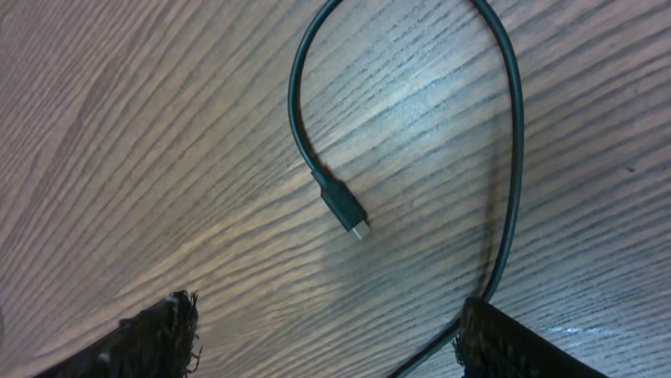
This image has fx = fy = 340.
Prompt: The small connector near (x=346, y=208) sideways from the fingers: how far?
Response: 0.6 cm right

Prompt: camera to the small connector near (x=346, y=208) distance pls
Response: approx. 17.0 cm

